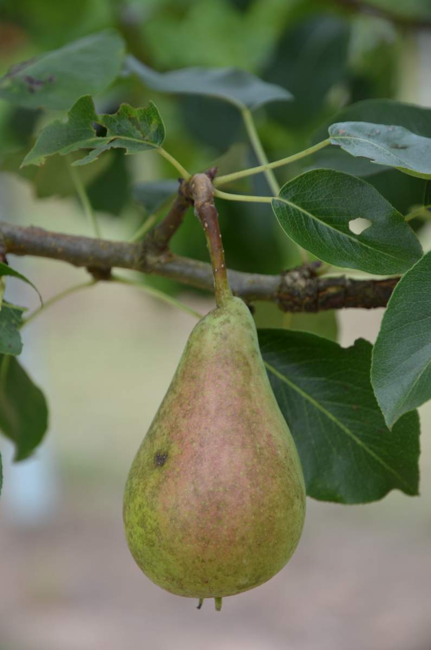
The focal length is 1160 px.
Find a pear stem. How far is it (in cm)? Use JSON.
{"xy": [211, 232], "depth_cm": 37.4}
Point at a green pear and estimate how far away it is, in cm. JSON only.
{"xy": [214, 470], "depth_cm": 35.0}
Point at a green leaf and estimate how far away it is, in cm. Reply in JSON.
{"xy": [339, 419], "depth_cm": 41.9}
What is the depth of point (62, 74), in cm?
49.8
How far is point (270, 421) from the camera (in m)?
0.366
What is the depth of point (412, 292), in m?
0.354
